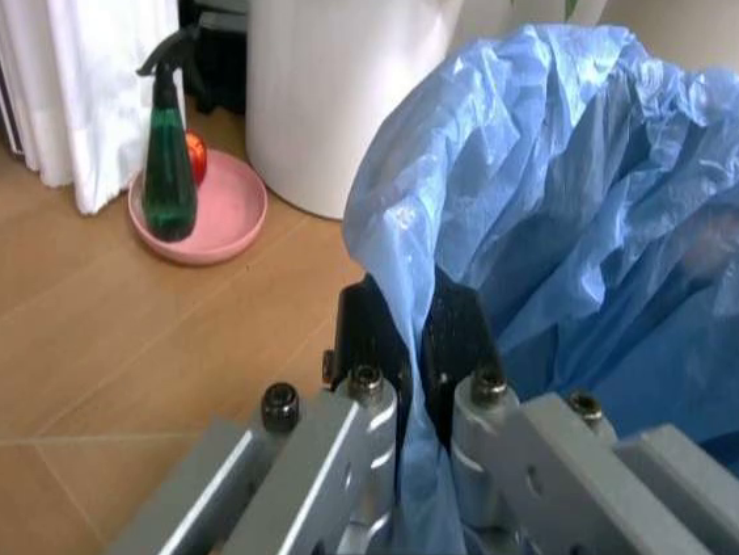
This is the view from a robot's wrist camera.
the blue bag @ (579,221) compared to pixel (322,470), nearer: Pixel (322,470)
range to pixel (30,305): 538 mm
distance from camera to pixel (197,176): 687 mm
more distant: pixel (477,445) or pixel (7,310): Pixel (7,310)
